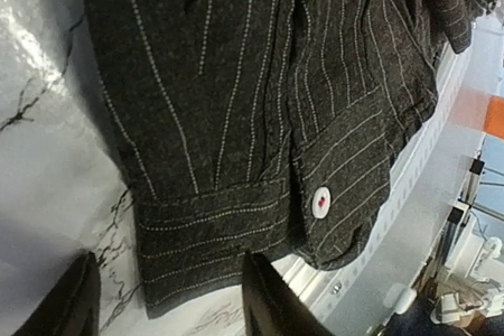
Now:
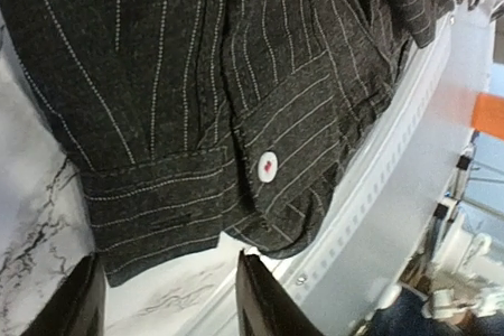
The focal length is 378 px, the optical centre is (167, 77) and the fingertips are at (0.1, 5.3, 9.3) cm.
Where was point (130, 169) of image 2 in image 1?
[193, 199]
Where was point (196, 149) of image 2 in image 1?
[258, 180]
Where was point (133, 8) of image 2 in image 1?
[220, 30]
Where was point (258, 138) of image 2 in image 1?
[315, 171]
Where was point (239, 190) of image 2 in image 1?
[288, 224]
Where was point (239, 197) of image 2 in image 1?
[287, 231]
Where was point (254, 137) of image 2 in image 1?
[312, 170]
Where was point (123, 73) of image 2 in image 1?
[204, 99]
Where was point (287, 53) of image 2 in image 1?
[343, 86]
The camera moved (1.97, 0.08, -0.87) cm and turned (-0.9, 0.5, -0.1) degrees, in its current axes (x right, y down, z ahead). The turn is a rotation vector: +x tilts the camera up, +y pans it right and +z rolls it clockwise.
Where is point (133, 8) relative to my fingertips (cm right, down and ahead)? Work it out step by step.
Same point in image 1: (220, 30)
Lens distortion: small
Without the rotation = (220, 30) rotated by (0.9, -0.5, 0.1) degrees = (217, 24)
Disparity in x = 217 - 133 = 84 px
Pixels from centre = 217 - 167 = 50 px
Depth = (focal length * move right - pixels from centre * move ahead) / disparity = (378 * 1.97 - 50 * (-0.87)) / 84 = (744.66 - (-43.5)) / 84 = 788.16 / 84 = 9.4 cm
Right of the camera = (x - centre x) * depth / focal length = (133 - 167) * 9.4 / 378 = -0.8 cm
Down from the camera = (y - centre y) * depth / focal length = (8 - 77) * 9.4 / 378 = -1.7 cm
From the fingertips = (right, down, depth) - fingertips = (-0.8, -1.7, 9.4) - (0.1, 5.3, 9.3) = (-0.9, -7.0, 0.1) cm
Between the fingers? no
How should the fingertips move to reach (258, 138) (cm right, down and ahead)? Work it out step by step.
Same point in image 1: (315, 171)
Lens distortion: too large to triangulate
Depth: about 12.9 cm
Right of the camera = (x - centre x) * depth / focal length = (258 - 167) * 12.9 / 378 = 3.1 cm
Down from the camera = (y - centre y) * depth / focal length = (138 - 77) * 12.9 / 378 = 2.1 cm
From the fingertips = (right, down, depth) - fingertips = (3.1, 2.1, 12.9) - (0.1, 5.3, 9.3) = (3.0, -3.2, 3.6) cm
Between the fingers? no
